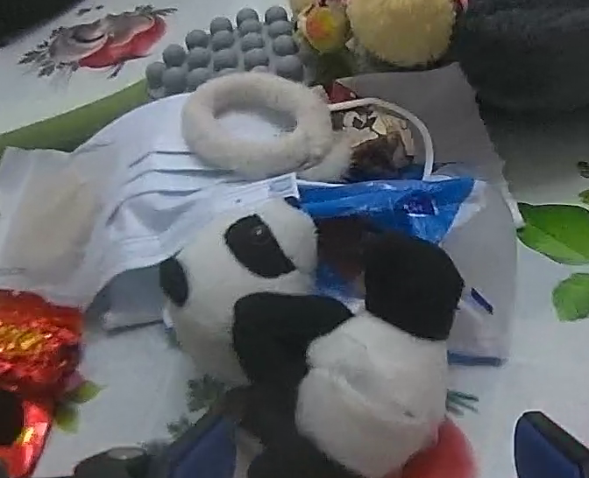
Point (443, 45) is at a depth of 255 mm.
In this image, the depth of point (24, 320) is roughly 267 mm.
The z-distance from the camera to point (5, 404) is 184 mm.
The camera depth at point (542, 103) is 284 mm.
The distance between the lens and point (330, 16) is 293 mm.
distance from point (24, 320) to point (576, 221) is roughly 255 mm
